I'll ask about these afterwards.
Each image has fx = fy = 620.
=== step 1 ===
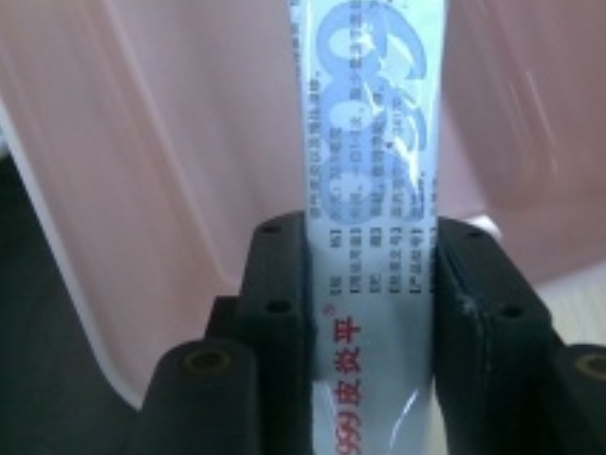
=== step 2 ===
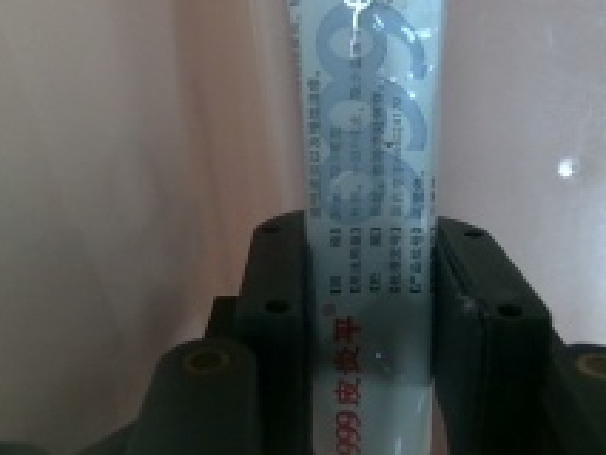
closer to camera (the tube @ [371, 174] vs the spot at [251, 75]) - the tube @ [371, 174]
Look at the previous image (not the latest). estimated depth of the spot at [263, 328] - 7.6 centimeters
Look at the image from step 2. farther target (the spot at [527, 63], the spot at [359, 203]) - the spot at [527, 63]
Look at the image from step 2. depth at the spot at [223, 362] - 7.2 centimeters
